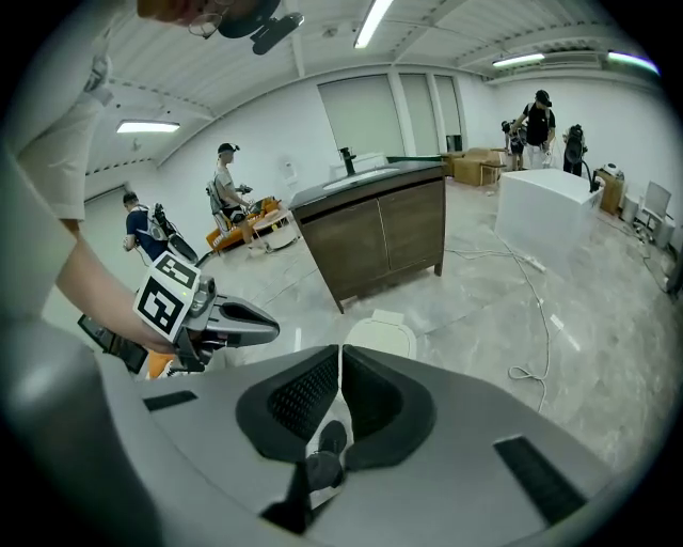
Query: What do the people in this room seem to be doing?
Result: Practising tasks with hand-held grippers
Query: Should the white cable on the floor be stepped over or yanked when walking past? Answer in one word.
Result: Over
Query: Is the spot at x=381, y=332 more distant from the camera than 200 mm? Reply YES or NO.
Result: YES
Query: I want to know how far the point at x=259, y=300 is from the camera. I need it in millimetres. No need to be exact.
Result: 1460 mm
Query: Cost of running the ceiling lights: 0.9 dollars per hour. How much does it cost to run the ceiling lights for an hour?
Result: It costs 0.9 dollars per hour.
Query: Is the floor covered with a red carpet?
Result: No, it's a pale, shiny floor.
